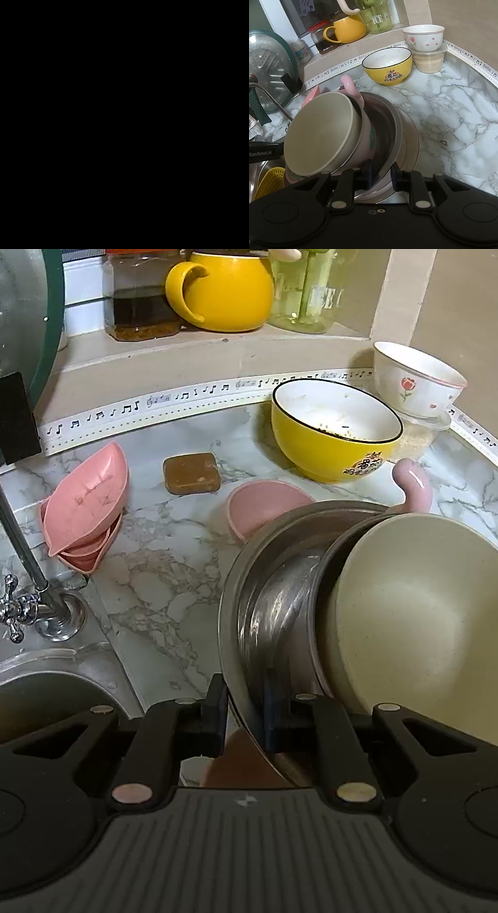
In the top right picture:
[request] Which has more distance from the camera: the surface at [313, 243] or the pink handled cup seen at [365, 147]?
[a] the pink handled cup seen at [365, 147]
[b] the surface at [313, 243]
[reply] a
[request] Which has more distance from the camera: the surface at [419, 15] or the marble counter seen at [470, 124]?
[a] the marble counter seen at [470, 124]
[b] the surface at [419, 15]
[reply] b
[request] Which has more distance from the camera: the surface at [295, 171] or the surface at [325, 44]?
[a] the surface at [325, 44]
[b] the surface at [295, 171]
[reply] a
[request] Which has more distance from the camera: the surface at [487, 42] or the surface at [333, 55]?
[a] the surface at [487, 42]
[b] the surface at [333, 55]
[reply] b
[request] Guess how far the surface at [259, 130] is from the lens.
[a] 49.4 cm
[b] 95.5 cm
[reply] a
